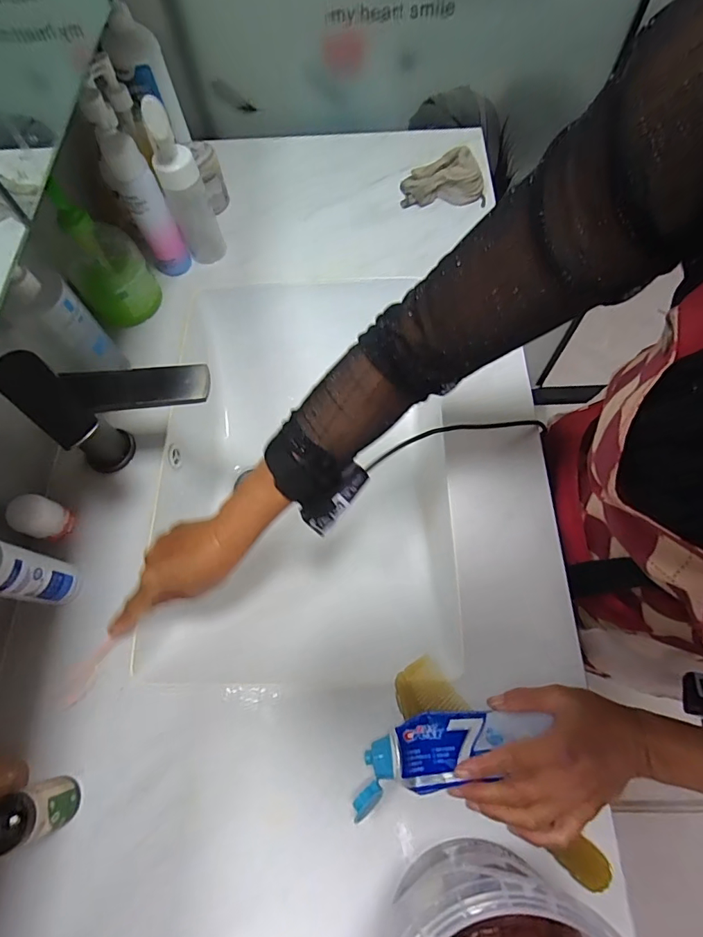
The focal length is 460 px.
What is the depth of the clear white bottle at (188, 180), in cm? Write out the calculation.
Opposite edges: (145, 95), (212, 264)
Real size ≈ 21.7 cm
Size in pixels = √((212 - 145)² + (264 - 95)²) = 182 px
Distance from the camera = focal length × real size / size in pixels = 460 × 21.7 / 182 = 54.8 cm
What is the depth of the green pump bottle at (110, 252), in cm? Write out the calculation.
Opposite edges: (49, 179), (145, 322)
Real size ≈ 20.0 cm
Size in pixels = √((145 - 49)² + (322 - 179)²) = 172 px
Distance from the camera = focal length × real size / size in pixels = 460 × 20.0 / 172 = 53.5 cm
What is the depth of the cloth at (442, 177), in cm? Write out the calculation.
Opposite edges: (400, 184), (484, 184)
Real size ≈ 11.9 cm
Size in pixels = 484 - 400 = 84 px
Distance from the camera = focal length × real size / size in pixels = 460 × 11.9 / 84 = 65.2 cm
